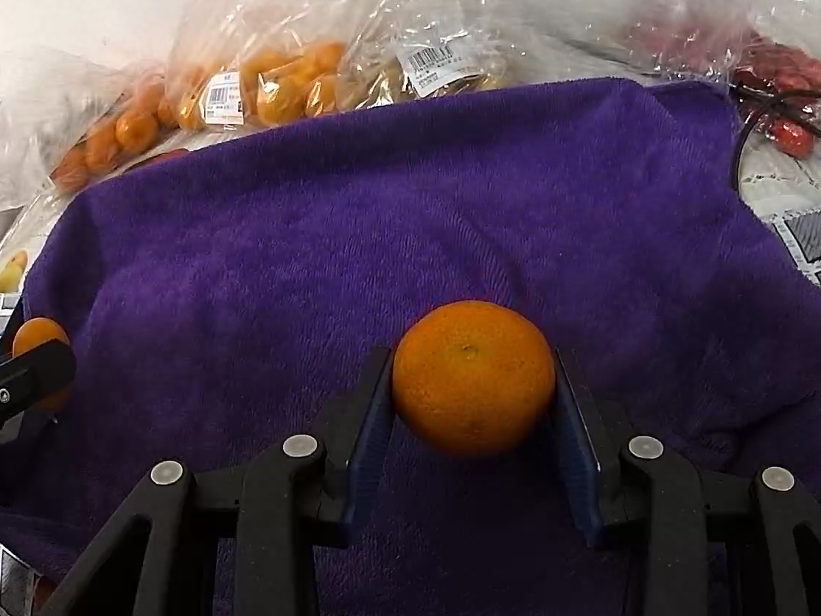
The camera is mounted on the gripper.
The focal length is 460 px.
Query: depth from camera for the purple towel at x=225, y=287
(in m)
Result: about 0.177m
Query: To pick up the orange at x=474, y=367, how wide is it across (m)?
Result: about 0.038m
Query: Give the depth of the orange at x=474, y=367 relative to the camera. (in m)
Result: about 0.099m
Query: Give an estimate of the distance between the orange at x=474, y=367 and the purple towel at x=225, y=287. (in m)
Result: about 0.134m
